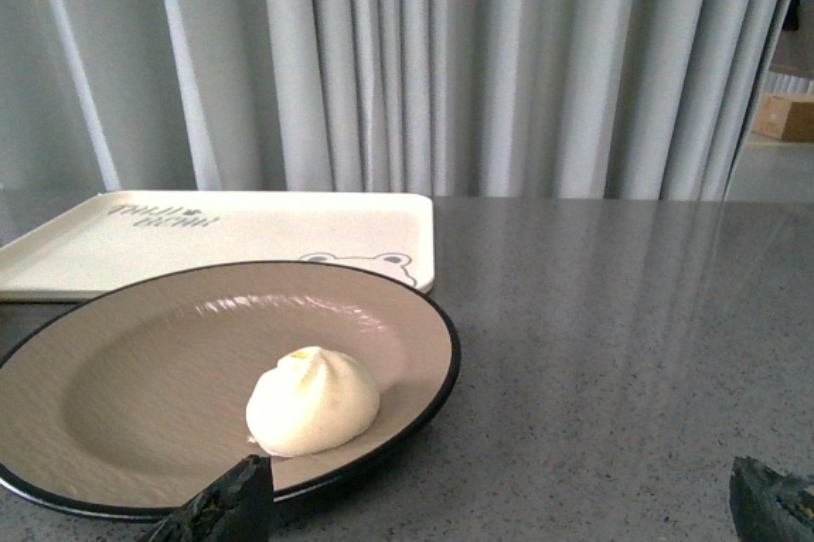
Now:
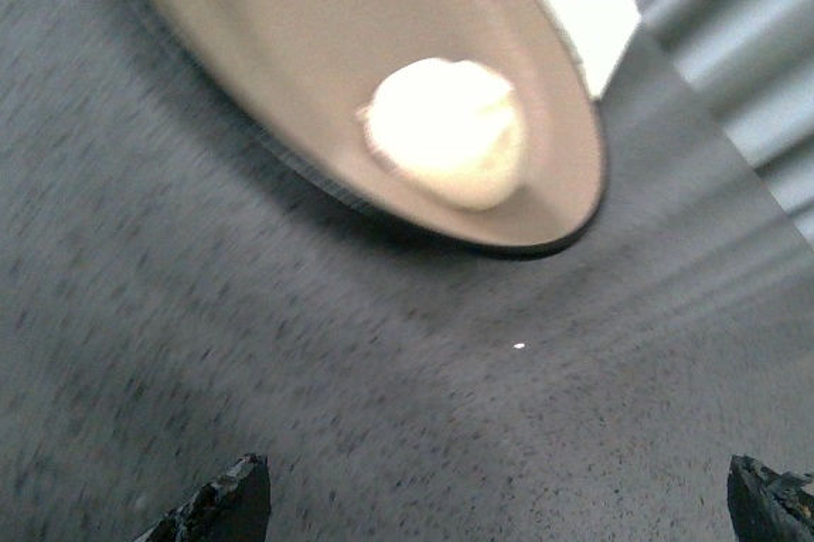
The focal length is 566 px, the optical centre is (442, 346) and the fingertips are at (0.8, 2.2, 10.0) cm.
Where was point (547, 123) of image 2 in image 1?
[388, 332]
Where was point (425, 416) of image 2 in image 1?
out of view
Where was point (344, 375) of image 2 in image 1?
out of view
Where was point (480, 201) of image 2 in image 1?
[361, 422]
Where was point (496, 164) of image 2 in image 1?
[341, 396]
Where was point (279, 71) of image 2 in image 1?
[183, 465]
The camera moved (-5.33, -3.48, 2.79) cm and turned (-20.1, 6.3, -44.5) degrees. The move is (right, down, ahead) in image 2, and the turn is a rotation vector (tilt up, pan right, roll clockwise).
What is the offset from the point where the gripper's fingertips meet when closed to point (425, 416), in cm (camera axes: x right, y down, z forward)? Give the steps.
Same point in image 1: out of view, so can't triangulate
Depth by eye: about 20.4 cm
Right of the camera = (x - centre x) * depth / focal length = (425 - 442) * 20.4 / 566 = -0.6 cm
Down from the camera = (y - centre y) * depth / focal length = (416 - 346) * 20.4 / 566 = 2.5 cm
From the fingertips = (right, down, depth) - fingertips = (-0.6, 2.5, 20.4) - (0.8, 2.2, 10.0) = (-1.4, 0.3, 10.4) cm
Between the fingers? no
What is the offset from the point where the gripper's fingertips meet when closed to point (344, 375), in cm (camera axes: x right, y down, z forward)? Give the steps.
Same point in image 1: out of view, so can't triangulate
Depth by eye: about 19.0 cm
Right of the camera = (x - centre x) * depth / focal length = (344 - 442) * 19.0 / 566 = -3.3 cm
Down from the camera = (y - centre y) * depth / focal length = (375 - 346) * 19.0 / 566 = 1.0 cm
From the fingertips = (right, down, depth) - fingertips = (-3.3, 1.0, 19.0) - (0.8, 2.2, 10.0) = (-4.1, -1.2, 9.0) cm
Between the fingers? no
